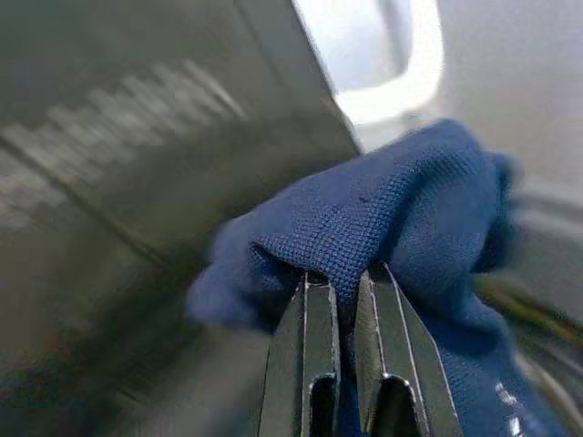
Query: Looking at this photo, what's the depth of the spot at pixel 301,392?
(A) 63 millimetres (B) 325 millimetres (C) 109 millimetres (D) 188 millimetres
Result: (A) 63 millimetres
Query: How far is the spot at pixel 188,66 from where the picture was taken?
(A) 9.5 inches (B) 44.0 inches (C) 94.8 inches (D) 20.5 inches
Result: (A) 9.5 inches
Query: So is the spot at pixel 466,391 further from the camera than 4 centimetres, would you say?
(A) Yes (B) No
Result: (A) Yes
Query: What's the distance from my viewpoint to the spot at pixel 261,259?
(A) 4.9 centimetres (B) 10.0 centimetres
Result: (B) 10.0 centimetres
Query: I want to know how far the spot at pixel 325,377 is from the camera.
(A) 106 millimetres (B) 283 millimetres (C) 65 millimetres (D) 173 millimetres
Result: (C) 65 millimetres
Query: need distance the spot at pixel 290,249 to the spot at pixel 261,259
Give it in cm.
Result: 1.2 centimetres.
